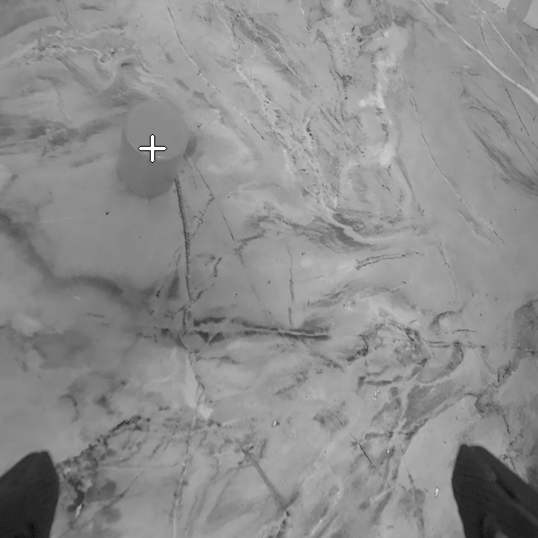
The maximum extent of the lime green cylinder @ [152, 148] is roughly 44 mm.
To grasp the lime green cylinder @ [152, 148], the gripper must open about 27 mm.
